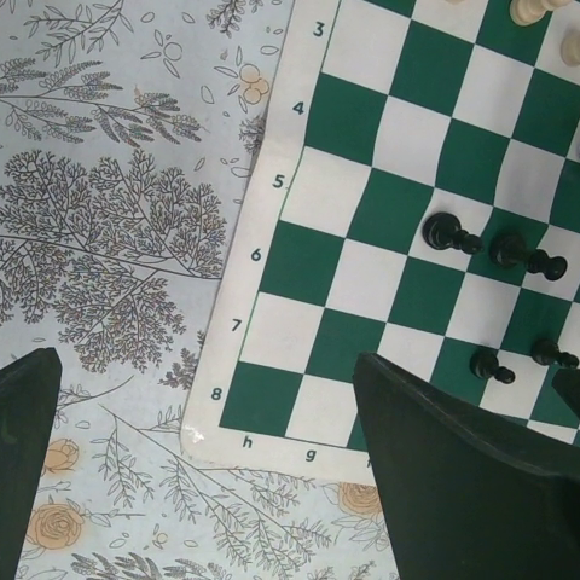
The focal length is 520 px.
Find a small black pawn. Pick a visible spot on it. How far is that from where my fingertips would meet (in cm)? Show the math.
Where the fingertips would meet: pixel (208, 361), depth ~ 14.9 cm
Small black pawn: pixel (442, 230), depth ~ 26.6 cm
Forward = object depth - fingertip depth = 26.6 - 14.9 = 11.7 cm
Right of the fingertips ~ 11.9 cm
Down from the fingertips ~ -5.2 cm
Total distance = sqrt(forward**2 + right**2 + down**2) = sqrt(11.7**2 + 11.9**2 + (-5.2)**2) = 17.5 cm
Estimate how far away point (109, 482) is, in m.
0.268
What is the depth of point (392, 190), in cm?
26.4
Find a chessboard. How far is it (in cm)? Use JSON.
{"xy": [436, 115], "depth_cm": 26.1}
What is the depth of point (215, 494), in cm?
28.0
